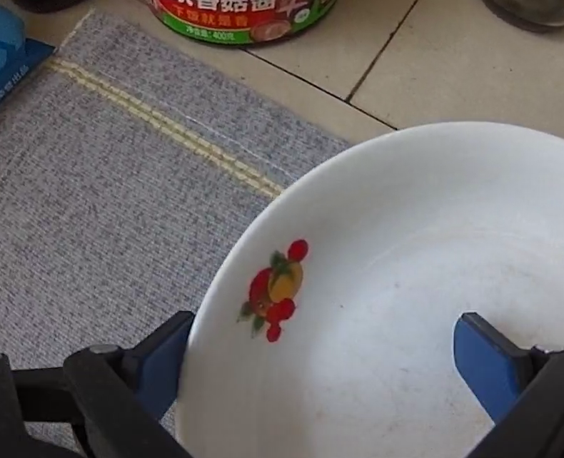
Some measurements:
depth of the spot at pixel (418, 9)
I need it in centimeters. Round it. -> 24 cm
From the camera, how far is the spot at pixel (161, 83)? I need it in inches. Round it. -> 8 in
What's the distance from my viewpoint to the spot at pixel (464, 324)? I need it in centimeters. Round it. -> 14 cm
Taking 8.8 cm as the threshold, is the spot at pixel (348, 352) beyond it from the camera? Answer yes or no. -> Yes
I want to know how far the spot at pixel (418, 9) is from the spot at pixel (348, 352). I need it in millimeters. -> 171 mm
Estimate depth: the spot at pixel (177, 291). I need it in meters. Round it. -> 0.19 m
